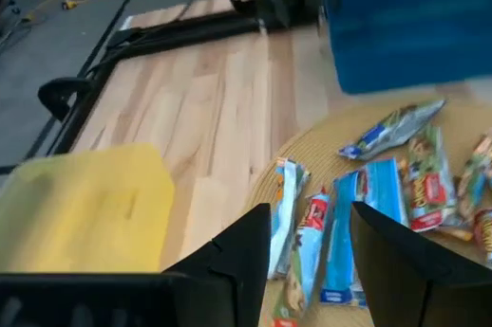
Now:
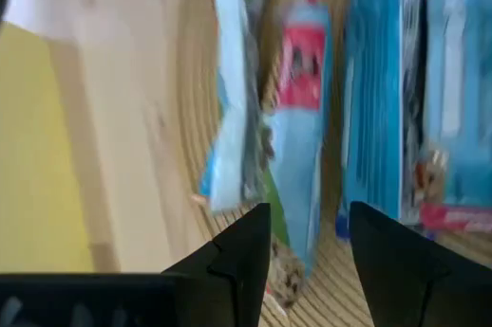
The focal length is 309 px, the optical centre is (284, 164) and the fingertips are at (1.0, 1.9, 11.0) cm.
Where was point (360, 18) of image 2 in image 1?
[340, 202]
